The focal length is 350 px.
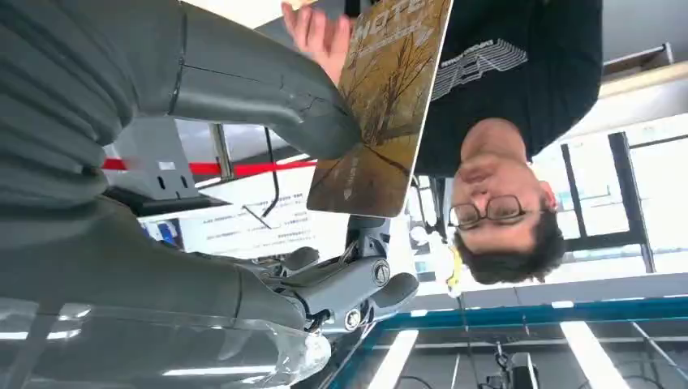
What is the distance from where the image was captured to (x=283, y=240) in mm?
4917

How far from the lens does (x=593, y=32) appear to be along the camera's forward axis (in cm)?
65.0

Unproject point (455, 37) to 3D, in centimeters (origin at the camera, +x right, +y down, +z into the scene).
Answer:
(23.7, -34.2, 74.8)

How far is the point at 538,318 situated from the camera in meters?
3.53

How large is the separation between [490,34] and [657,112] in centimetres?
174.0

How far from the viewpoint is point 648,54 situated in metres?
1.82

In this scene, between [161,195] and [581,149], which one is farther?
[581,149]

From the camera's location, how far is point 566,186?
351.8cm

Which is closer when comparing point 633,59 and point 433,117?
point 433,117

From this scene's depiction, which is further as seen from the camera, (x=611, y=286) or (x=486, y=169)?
(x=611, y=286)

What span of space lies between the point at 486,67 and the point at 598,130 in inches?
66.73

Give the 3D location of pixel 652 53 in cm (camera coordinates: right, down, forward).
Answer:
(160.6, -74.7, 181.6)

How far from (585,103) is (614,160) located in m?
3.38

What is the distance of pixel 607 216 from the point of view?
3.44 meters

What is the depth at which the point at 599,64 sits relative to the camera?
0.65 meters

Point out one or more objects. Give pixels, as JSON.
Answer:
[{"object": "card", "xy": [381, 104]}]

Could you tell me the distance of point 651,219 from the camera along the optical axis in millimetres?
3301

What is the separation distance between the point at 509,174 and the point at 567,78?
0.23m
